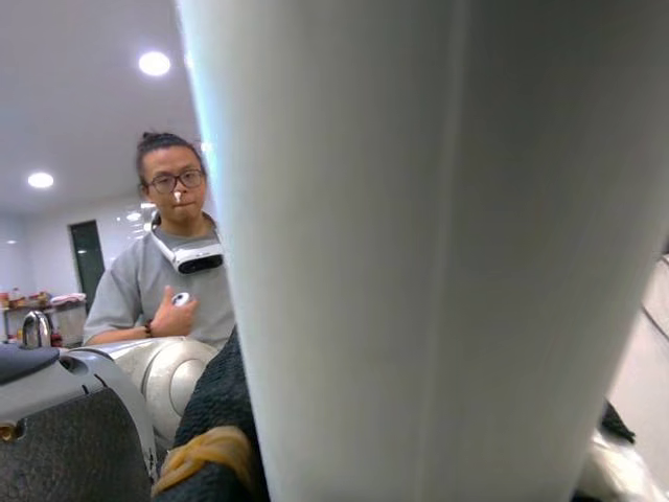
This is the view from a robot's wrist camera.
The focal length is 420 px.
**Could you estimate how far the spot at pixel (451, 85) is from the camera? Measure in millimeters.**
~37 millimeters

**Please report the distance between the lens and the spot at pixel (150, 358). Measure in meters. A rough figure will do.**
~0.23 meters

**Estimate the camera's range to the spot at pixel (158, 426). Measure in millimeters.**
~212 millimeters

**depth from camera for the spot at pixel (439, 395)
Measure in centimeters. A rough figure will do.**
~5 centimeters

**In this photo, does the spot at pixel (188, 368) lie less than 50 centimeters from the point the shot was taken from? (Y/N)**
Y

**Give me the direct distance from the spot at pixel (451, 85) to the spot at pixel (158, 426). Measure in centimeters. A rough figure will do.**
~23 centimeters

